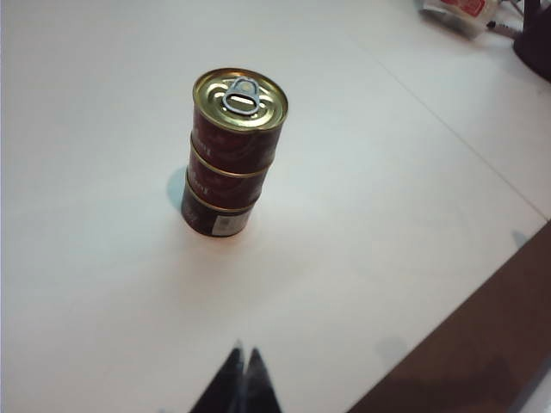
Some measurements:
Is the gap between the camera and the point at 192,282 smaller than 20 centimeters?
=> no
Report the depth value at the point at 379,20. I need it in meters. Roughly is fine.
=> 0.61 meters
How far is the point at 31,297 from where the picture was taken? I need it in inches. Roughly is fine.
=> 9 inches
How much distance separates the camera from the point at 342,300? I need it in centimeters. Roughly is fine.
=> 29 centimeters
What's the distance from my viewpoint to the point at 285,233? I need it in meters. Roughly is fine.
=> 0.31 meters
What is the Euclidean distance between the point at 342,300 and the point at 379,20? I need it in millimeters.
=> 495 millimeters
